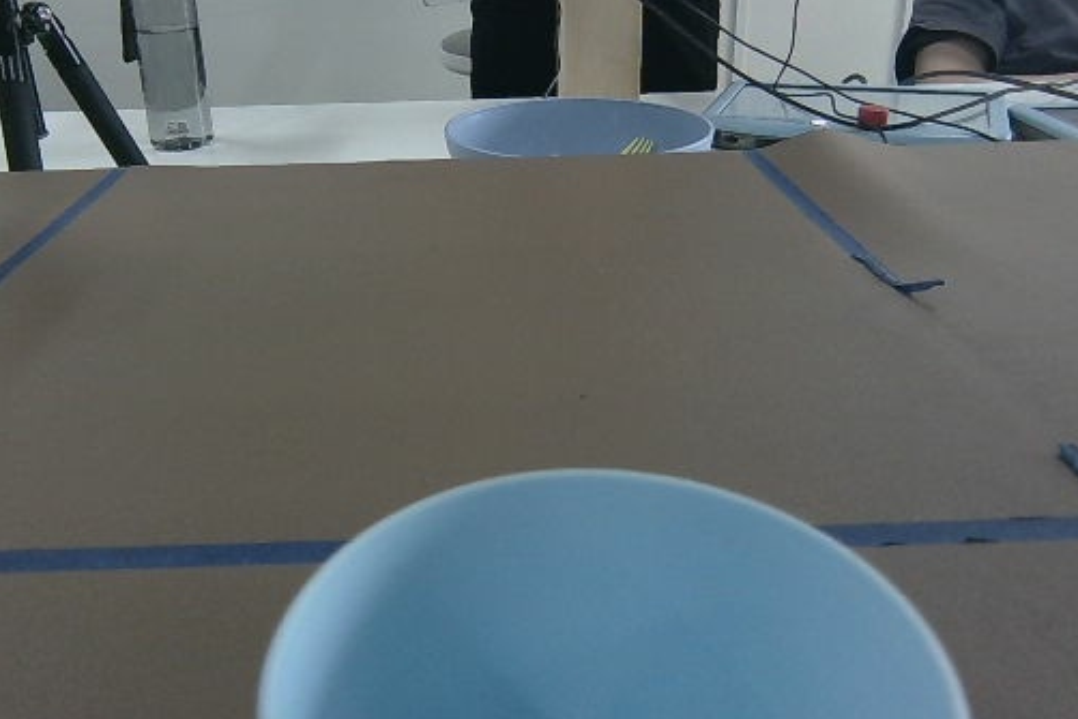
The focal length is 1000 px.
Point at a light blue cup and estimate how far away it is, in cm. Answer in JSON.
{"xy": [651, 629], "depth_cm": 16.1}
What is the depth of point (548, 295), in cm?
43.3
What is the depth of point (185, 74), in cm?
106.4
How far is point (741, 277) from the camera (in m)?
0.445
